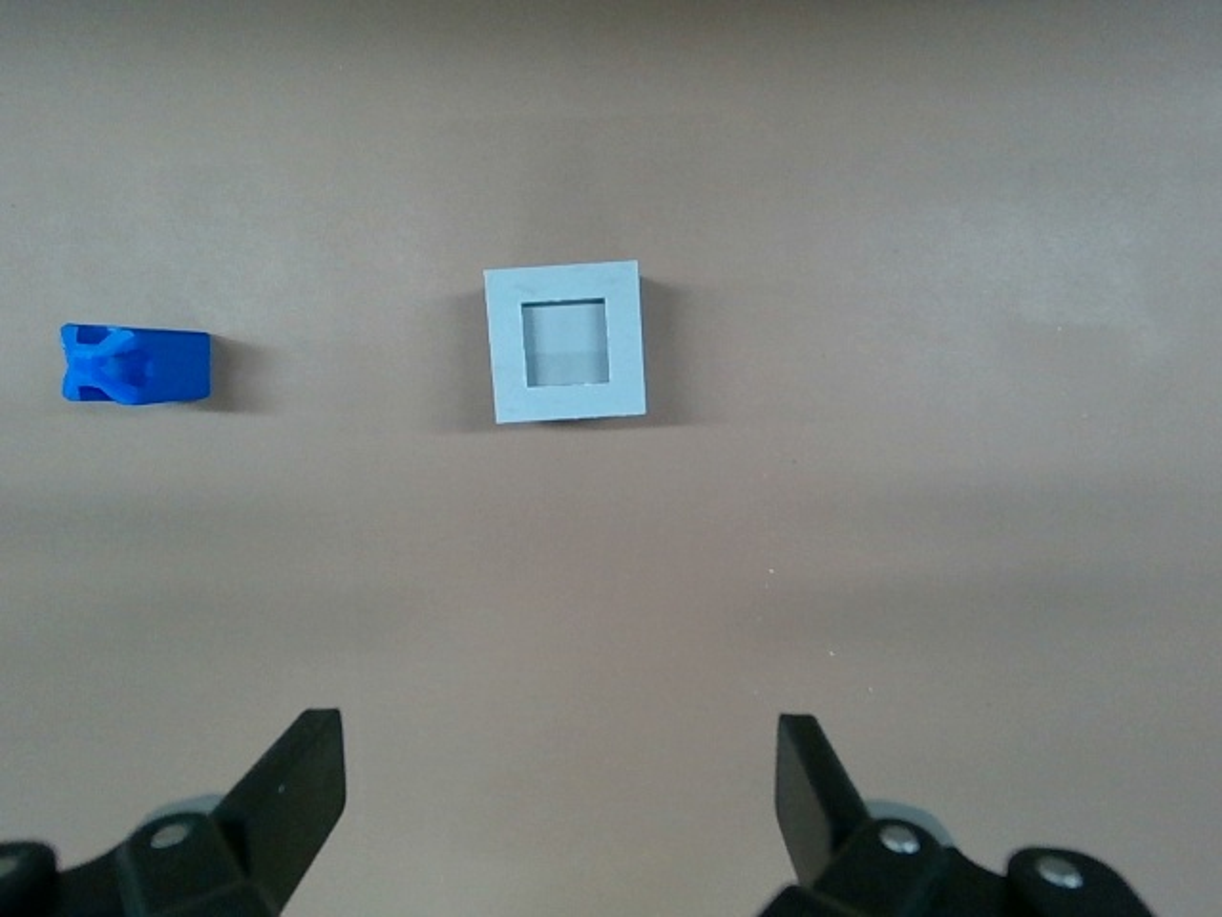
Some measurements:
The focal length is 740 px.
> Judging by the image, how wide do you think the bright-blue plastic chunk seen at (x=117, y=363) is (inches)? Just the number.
1.8
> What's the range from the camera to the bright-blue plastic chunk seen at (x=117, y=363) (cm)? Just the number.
43.4
